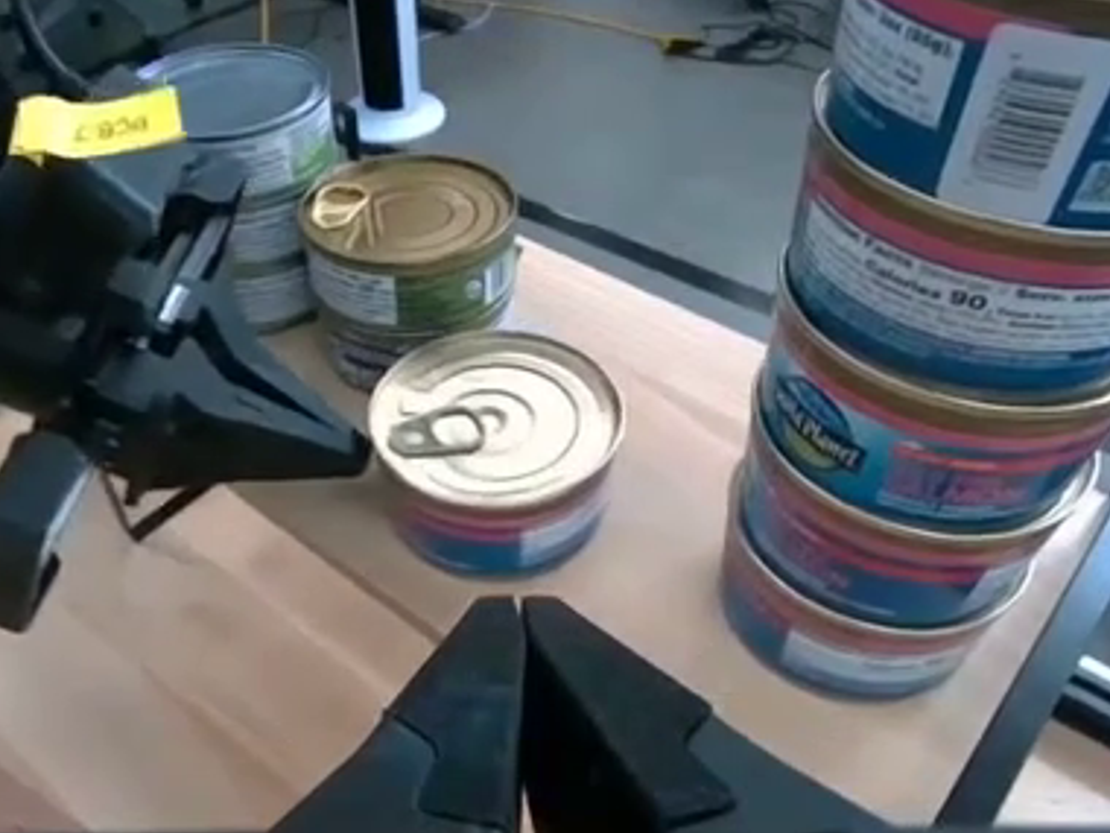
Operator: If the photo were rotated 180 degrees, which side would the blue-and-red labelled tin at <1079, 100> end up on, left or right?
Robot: left
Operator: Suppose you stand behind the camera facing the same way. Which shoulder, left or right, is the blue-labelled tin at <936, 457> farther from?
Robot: left
